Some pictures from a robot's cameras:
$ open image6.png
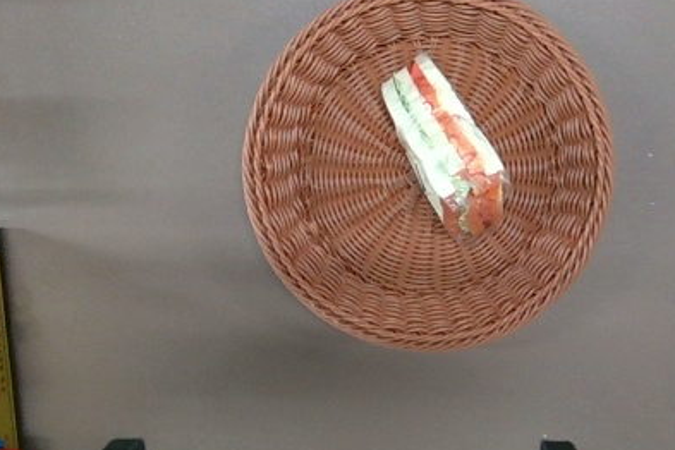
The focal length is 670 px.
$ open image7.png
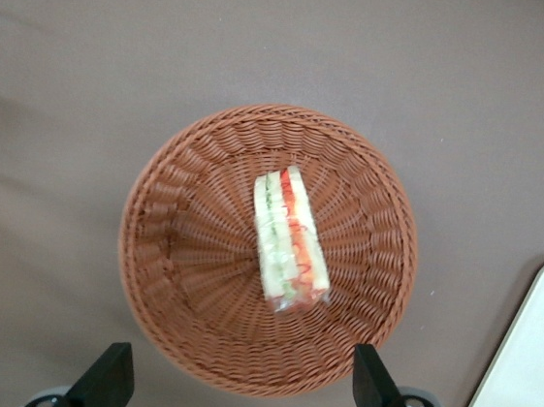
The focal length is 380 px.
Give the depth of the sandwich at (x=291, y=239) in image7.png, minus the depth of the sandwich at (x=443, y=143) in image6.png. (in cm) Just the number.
-15.1

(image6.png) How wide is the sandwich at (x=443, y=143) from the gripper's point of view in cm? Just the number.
5.3

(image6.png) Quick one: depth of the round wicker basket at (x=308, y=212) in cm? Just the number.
57.5

